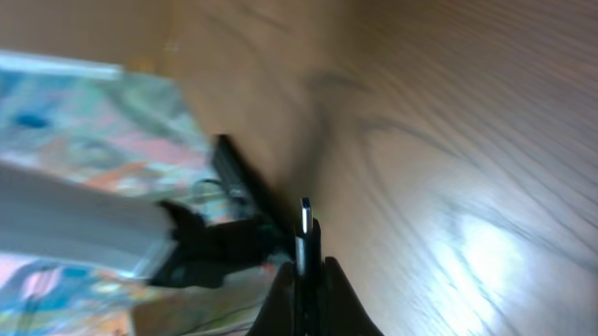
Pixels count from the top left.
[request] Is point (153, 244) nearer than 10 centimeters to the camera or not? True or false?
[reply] false
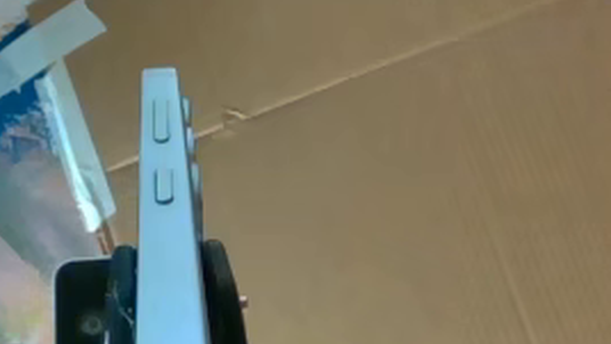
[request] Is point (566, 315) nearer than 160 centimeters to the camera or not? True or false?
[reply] true
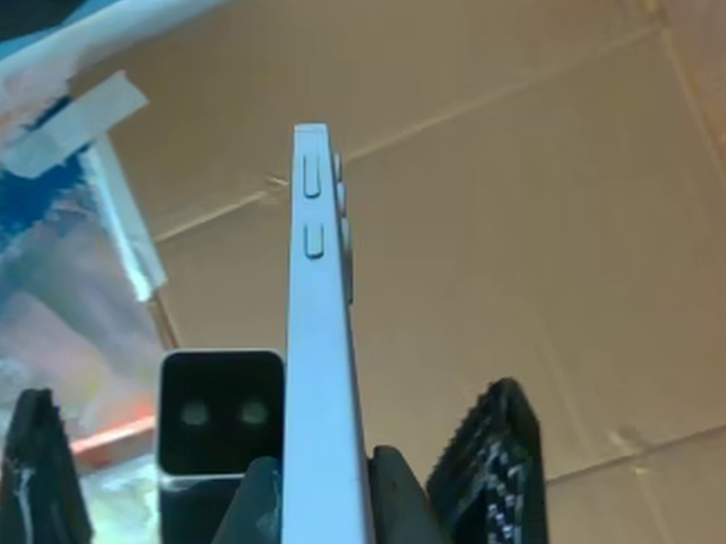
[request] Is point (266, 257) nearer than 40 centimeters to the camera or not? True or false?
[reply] false
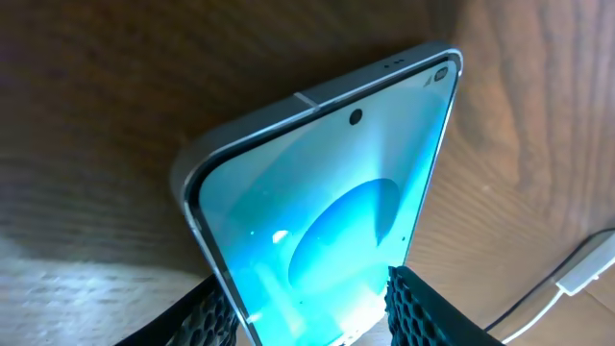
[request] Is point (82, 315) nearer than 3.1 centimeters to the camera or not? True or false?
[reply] false
